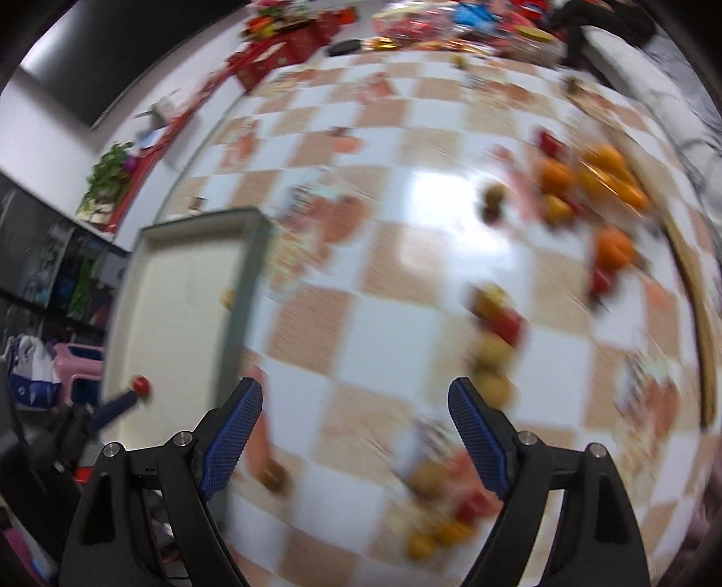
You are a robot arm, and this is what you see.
Which is nearer to us in this shot, point (354, 202) or point (354, 367)? Answer: point (354, 367)
What distance separates the tray at (244, 289) from the camera? [centimetres] Number only. Answer: 21.8
Please report the distance between the lens and point (435, 471). [centimetres] Number only. Answer: 14.4
Depth reading at point (469, 351)? [centimetres] Number only. Answer: 17.5
